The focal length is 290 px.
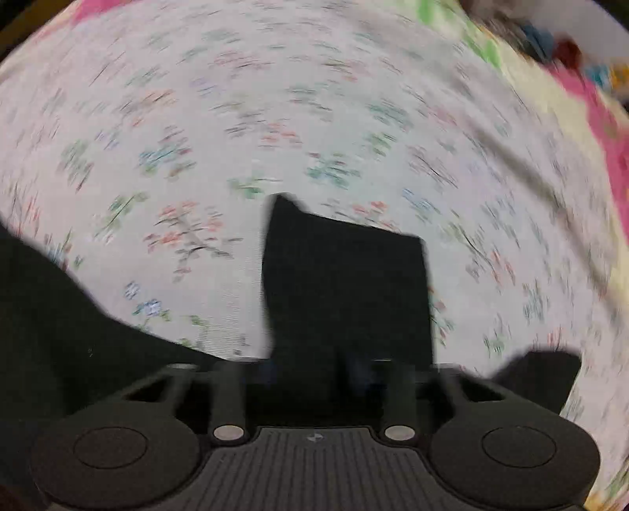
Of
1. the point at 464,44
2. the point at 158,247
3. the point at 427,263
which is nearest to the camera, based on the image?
the point at 158,247

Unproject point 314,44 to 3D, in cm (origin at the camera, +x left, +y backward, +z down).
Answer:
(0.7, -26.5, -27.4)

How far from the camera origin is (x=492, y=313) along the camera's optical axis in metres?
0.217

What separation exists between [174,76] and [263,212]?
169 millimetres

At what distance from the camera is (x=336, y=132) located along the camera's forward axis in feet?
0.741

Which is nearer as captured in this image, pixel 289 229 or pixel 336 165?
pixel 289 229

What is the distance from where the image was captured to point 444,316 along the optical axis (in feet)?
0.651

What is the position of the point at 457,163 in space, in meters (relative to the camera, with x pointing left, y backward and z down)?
(-0.149, -0.273, -0.121)

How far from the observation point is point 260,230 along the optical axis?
0.172m

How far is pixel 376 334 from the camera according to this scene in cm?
15.3

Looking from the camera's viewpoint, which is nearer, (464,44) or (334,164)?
(334,164)

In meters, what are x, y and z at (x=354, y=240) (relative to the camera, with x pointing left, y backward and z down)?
(-0.020, -0.170, -0.020)

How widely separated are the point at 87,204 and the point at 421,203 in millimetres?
254

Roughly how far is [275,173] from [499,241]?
0.226 metres

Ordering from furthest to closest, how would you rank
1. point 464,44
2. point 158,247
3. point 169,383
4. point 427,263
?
point 464,44, point 427,263, point 158,247, point 169,383

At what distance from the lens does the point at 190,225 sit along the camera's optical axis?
0.160 m

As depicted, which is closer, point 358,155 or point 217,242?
point 217,242

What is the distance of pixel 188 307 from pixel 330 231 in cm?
9.1

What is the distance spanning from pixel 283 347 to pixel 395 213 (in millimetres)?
136

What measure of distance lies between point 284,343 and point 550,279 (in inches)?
13.04

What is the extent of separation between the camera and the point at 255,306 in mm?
155

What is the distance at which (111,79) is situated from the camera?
171mm

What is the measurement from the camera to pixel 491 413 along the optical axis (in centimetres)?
5.7
